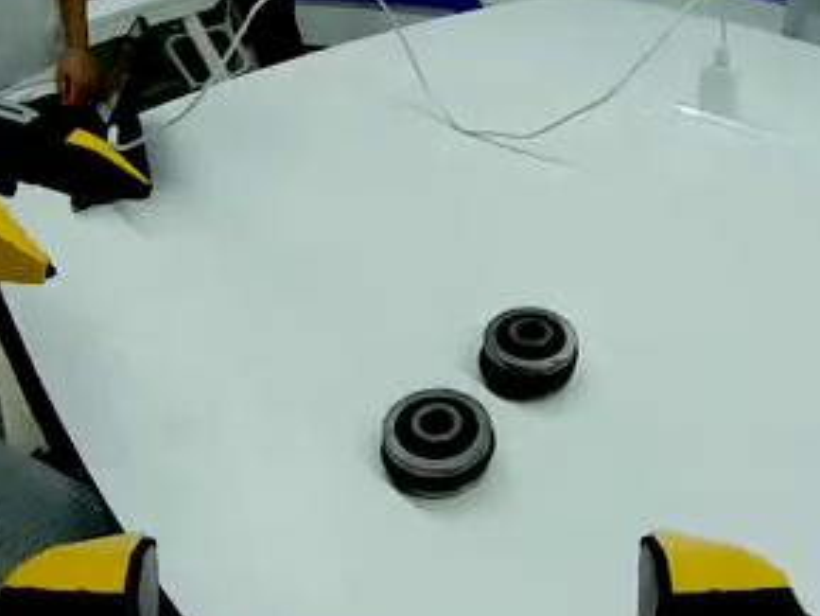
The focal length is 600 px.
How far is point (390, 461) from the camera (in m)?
0.211
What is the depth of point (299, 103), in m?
0.601
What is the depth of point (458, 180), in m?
0.425
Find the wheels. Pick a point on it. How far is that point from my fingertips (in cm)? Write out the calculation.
Where the fingertips would meet: at (415, 535), depth ≈ 12.5 cm
Wheels: at (441, 444), depth ≈ 20.7 cm
Forward = object depth - fingertip depth = 20.7 - 12.5 = 8.2 cm
Right of the fingertips ≈ 1.2 cm
Down from the fingertips ≈ 0.4 cm
Total distance = √(forward² + right² + down²) = √(8.2² + 1.2² + 0.4²) = 8.3 cm
